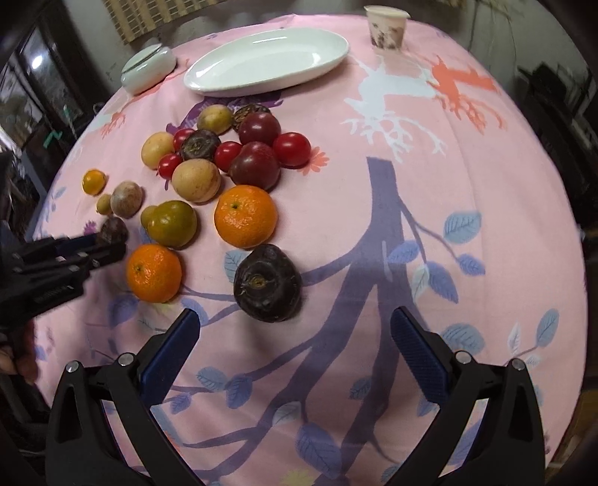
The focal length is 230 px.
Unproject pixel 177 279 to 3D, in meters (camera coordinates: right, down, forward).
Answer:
(-0.089, 0.026, 0.153)

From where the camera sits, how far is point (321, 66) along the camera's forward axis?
0.673 ft

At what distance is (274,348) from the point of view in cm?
14.1

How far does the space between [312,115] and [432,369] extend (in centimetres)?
24.0

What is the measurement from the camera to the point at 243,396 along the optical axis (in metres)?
0.13

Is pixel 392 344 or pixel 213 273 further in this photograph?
pixel 213 273

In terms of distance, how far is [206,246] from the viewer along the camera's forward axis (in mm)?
176

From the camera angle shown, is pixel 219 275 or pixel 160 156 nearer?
pixel 219 275

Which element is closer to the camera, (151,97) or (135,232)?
(135,232)

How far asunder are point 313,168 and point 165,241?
136 mm

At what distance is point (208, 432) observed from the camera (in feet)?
0.39

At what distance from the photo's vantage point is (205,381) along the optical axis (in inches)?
5.31

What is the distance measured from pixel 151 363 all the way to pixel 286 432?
110mm

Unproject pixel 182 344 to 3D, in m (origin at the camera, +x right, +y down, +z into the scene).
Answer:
(-0.050, 0.044, 0.085)

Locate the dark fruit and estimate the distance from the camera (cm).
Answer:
(113, 230), 15.5 cm

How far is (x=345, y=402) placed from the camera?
0.12 m

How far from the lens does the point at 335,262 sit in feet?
0.52

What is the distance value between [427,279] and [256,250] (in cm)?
12.1
